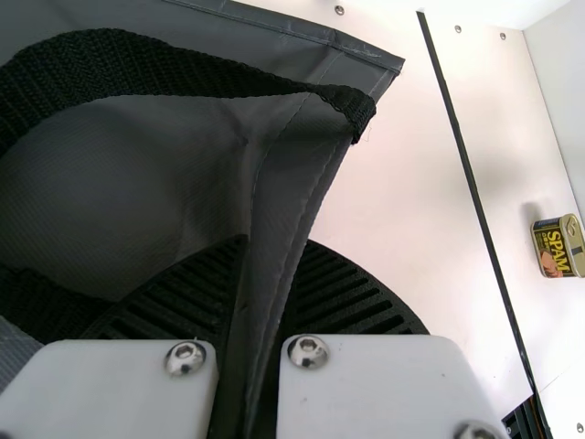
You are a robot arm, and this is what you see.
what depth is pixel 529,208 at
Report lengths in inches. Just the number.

23.7

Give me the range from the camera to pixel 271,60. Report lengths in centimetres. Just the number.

29.8

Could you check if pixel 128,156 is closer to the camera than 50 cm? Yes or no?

yes

